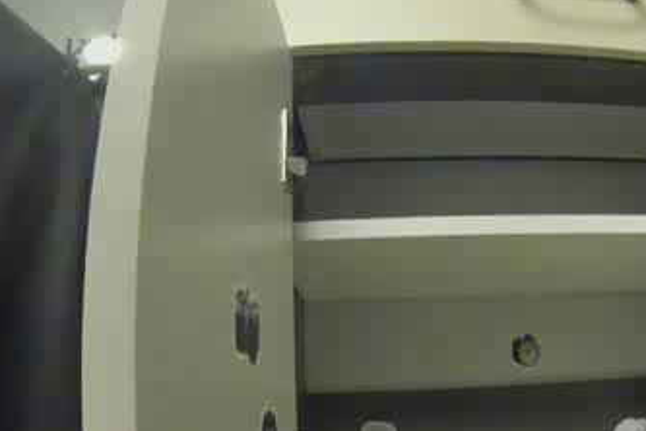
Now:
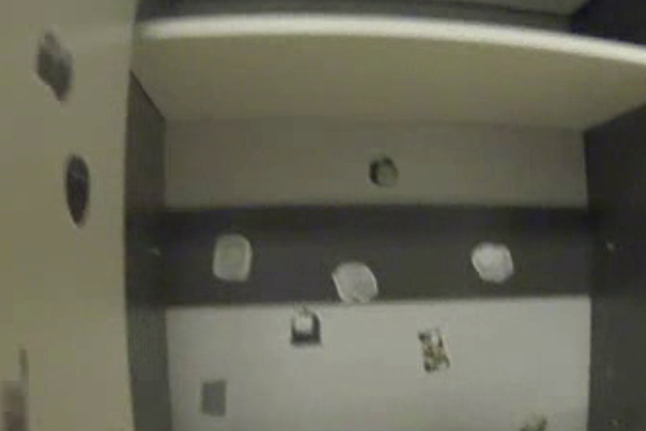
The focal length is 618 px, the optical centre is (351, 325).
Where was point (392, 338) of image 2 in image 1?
out of view
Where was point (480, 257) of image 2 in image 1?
[621, 430]
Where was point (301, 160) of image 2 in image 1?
[446, 339]
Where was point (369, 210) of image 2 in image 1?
[512, 390]
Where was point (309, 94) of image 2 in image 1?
[459, 278]
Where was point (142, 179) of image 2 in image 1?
[292, 371]
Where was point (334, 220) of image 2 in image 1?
[478, 403]
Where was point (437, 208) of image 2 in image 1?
[578, 383]
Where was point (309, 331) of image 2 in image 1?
out of view
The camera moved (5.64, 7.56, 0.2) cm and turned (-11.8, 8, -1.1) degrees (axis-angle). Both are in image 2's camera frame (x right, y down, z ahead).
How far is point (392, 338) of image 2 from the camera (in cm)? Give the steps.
In image 1: out of view, so can't triangulate
Depth: about 61.3 cm
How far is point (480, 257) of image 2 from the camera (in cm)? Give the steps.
In image 1: (621, 430)
Lens distortion: too large to triangulate
Depth: about 60.8 cm
